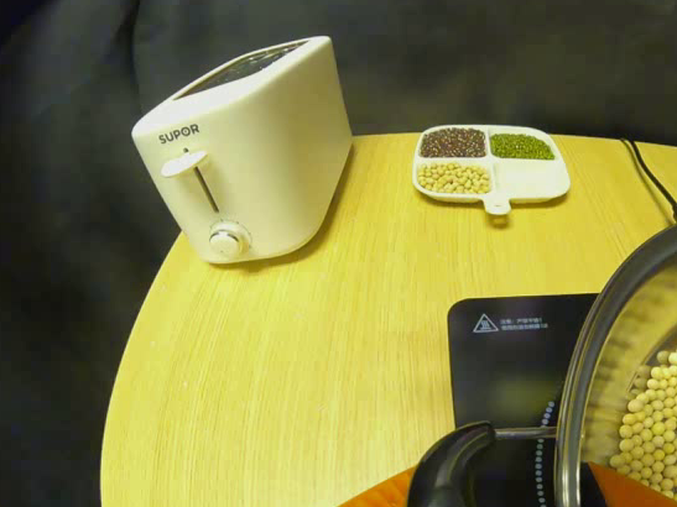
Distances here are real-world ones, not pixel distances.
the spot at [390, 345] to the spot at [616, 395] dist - 14.9 cm
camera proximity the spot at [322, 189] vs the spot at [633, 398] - the spot at [633, 398]
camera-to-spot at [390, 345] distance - 24.8 cm
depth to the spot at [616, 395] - 12.2 cm
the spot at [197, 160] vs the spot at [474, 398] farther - the spot at [197, 160]
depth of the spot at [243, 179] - 25.8 cm
